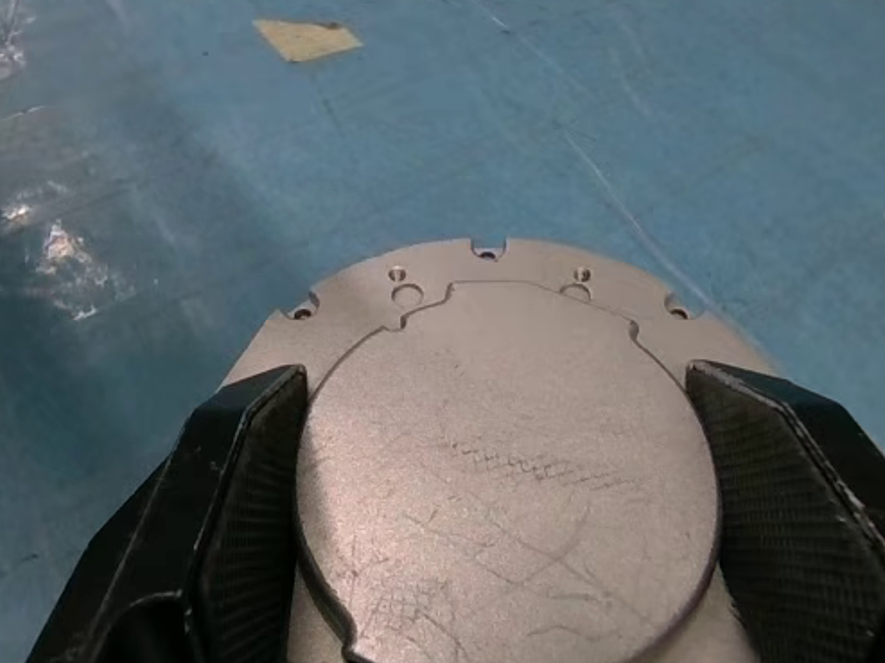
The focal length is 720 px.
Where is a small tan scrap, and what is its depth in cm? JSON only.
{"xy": [302, 42], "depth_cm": 21.9}
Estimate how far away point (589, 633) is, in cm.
7.5
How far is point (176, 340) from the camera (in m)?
0.151
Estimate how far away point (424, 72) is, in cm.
21.3
